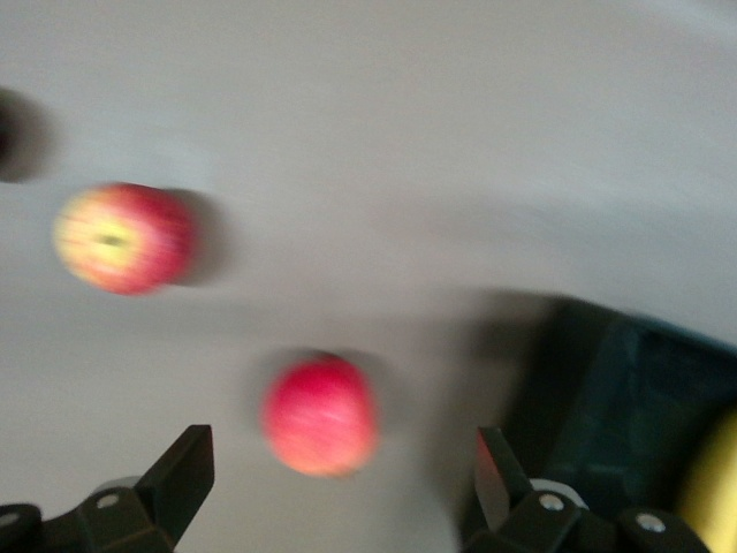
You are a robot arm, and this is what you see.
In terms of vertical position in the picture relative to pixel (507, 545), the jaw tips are further up.
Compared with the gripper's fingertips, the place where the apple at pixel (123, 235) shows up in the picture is higher.
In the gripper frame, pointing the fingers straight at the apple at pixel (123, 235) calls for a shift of 14 cm left and 8 cm up.
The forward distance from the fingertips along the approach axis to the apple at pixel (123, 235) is 11 cm.
